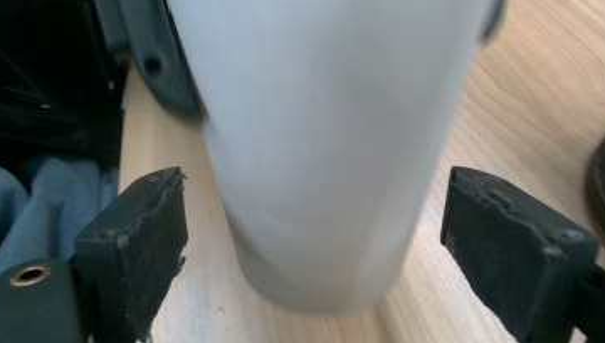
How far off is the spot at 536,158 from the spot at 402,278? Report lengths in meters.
roughly 0.095 meters
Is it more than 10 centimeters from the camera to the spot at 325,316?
yep
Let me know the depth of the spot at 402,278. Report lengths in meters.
roughly 0.171 meters
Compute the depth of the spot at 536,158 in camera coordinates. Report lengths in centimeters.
roughly 19.3 centimeters
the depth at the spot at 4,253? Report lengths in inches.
roughly 6.6 inches
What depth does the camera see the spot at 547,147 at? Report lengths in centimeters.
roughly 19.5 centimeters
